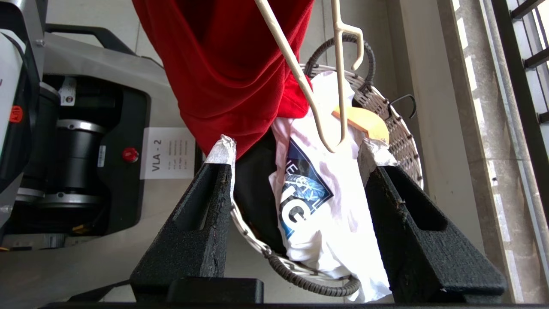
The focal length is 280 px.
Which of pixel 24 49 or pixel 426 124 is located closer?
pixel 24 49

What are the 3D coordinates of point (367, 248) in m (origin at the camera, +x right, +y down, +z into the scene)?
(0.138, 0.142, 0.425)

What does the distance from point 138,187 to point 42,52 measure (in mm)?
248

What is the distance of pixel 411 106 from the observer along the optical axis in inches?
34.56

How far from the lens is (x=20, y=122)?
0.333m

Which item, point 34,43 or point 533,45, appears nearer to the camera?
point 34,43

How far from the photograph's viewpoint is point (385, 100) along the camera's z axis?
21.19 inches

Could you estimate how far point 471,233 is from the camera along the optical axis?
639mm

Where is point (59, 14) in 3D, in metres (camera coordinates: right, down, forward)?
(-0.661, -0.430, 0.840)

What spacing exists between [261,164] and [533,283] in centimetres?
58.5

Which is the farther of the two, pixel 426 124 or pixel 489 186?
pixel 426 124

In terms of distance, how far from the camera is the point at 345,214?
1.457 ft

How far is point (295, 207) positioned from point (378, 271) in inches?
6.13

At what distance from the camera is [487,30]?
27.73 inches

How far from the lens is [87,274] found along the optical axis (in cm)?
46.5

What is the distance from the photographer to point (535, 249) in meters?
0.567

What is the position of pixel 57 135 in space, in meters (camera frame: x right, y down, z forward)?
(-0.429, -0.039, 0.540)

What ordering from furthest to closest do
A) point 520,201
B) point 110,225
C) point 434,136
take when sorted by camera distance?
point 434,136, point 520,201, point 110,225

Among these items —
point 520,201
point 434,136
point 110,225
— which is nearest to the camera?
point 110,225

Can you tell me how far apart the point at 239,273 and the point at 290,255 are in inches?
13.48

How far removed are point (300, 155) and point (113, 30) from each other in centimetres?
76.6

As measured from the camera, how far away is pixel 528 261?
55.8 cm
